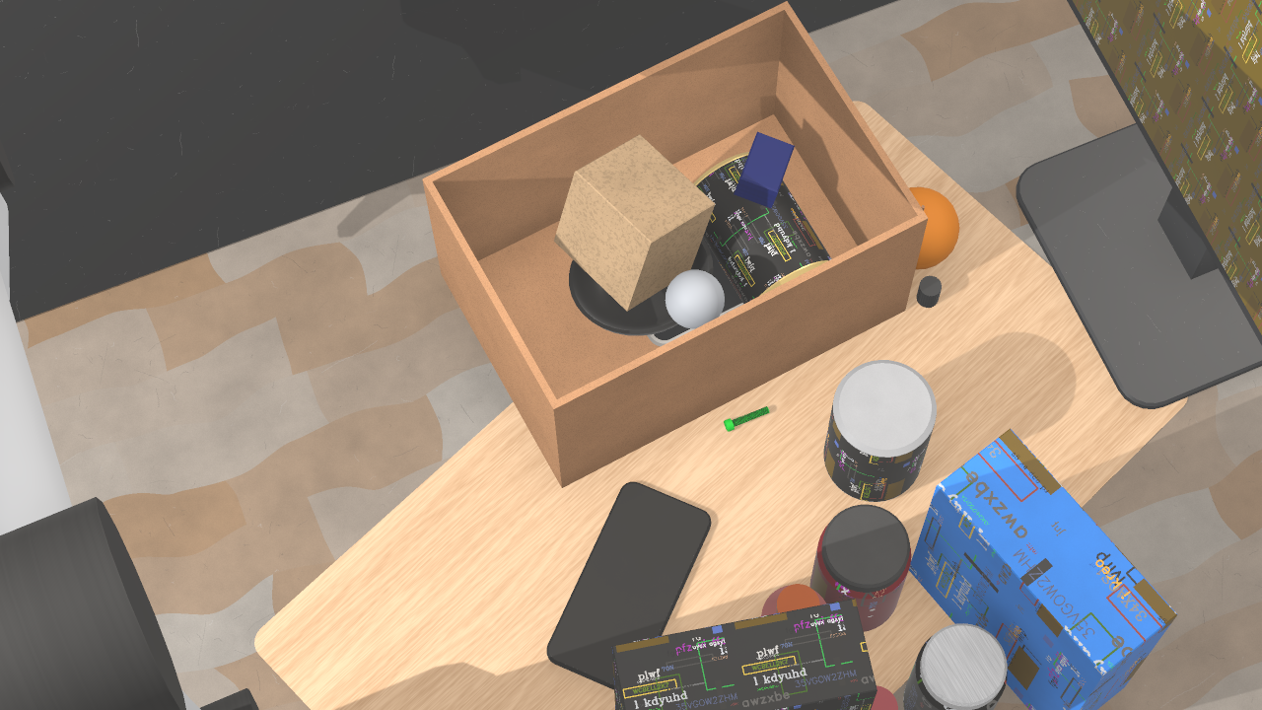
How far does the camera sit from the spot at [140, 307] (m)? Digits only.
1.91
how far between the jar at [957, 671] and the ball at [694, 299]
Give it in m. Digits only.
0.32
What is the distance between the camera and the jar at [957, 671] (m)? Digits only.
1.68
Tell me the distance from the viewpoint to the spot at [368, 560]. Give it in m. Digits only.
1.83
